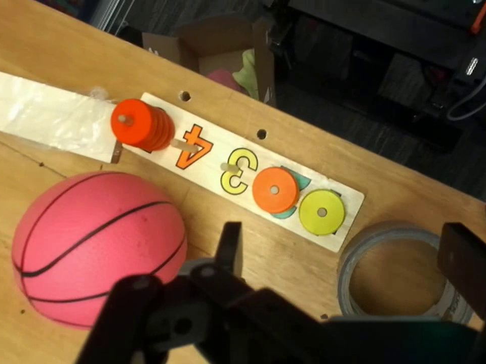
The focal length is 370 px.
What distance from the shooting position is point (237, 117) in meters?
0.332

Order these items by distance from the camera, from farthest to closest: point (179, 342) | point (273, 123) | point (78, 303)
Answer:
point (273, 123), point (78, 303), point (179, 342)

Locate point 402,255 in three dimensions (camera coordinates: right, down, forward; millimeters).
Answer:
(131, 61, 296)

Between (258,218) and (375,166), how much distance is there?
0.359 feet

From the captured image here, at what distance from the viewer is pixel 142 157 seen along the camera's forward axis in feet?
1.167

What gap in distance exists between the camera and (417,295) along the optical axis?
0.292 m

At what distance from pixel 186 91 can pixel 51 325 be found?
0.861 feet

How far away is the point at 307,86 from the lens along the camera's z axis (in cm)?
116.2

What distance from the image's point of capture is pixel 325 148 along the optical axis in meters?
0.312

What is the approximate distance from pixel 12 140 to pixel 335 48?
3.290ft

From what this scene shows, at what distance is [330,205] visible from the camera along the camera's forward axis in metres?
0.289

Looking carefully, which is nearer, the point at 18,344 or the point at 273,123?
the point at 273,123

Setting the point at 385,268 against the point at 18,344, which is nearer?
the point at 385,268

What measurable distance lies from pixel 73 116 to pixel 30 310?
0.197m

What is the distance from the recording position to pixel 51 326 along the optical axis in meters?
0.377

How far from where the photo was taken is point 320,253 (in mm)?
313

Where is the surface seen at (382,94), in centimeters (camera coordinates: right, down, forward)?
(43.9, -27.7, 114.0)
